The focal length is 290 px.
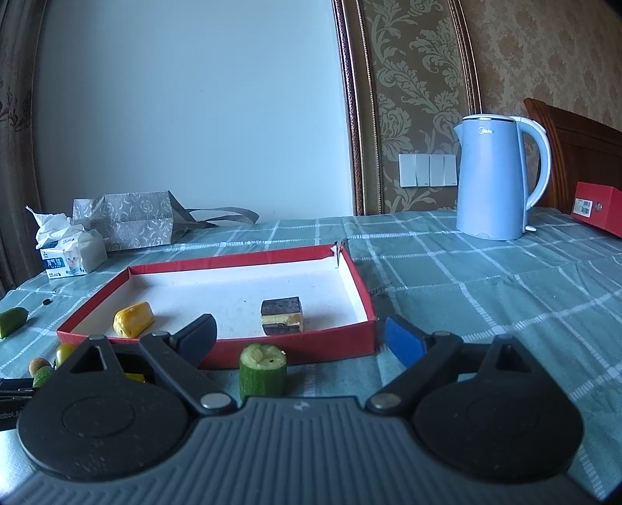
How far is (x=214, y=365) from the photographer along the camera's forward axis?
0.217 m

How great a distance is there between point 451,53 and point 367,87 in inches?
11.95

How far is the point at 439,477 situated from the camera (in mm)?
33

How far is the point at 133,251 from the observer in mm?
576

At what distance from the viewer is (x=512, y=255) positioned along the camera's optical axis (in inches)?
14.91

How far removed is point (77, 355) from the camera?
0.214ft

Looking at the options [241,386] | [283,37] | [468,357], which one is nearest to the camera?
[468,357]

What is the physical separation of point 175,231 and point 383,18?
78.7cm

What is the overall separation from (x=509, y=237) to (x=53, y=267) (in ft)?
2.976

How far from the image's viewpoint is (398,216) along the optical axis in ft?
2.150

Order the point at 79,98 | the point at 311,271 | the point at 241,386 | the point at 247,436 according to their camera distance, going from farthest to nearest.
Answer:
the point at 79,98 → the point at 311,271 → the point at 241,386 → the point at 247,436

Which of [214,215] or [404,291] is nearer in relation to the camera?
[404,291]

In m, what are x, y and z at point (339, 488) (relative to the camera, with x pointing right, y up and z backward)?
(0.006, -0.038, -0.034)

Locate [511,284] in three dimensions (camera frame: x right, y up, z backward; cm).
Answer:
(26.6, -4.7, -29.4)

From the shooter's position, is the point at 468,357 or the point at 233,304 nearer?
the point at 468,357

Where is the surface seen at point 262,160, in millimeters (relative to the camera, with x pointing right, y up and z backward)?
(-110, 250, -809)

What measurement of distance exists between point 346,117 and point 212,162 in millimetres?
411

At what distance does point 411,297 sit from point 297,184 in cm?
58.5

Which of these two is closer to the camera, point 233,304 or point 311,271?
point 233,304

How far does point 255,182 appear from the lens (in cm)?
82.9

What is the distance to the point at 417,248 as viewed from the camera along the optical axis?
446 millimetres

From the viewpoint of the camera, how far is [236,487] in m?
0.033

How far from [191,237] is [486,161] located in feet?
2.085
